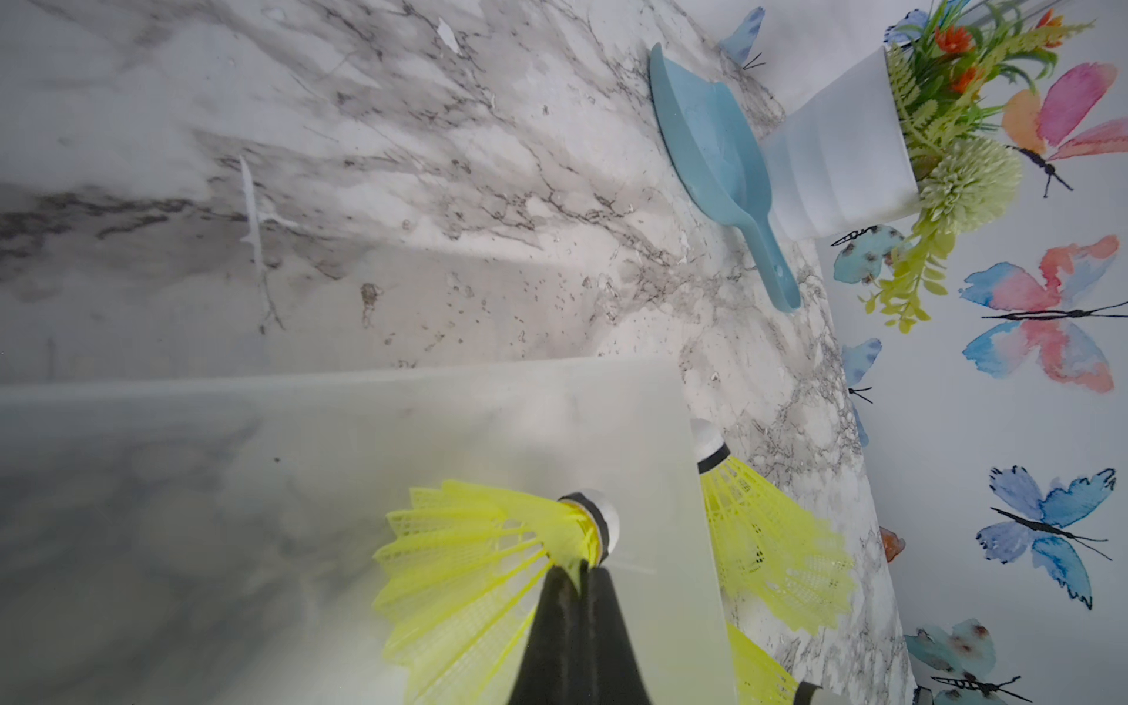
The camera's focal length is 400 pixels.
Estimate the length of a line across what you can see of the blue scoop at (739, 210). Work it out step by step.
True size ~ 19.9 cm
Edge pixels: (675, 63), (784, 311)
Size in the image = sqrt((784 - 675)**2 + (311 - 63)**2) = 271 px
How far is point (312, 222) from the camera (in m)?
0.119
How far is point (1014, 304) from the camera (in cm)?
44.0
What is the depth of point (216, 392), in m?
0.098
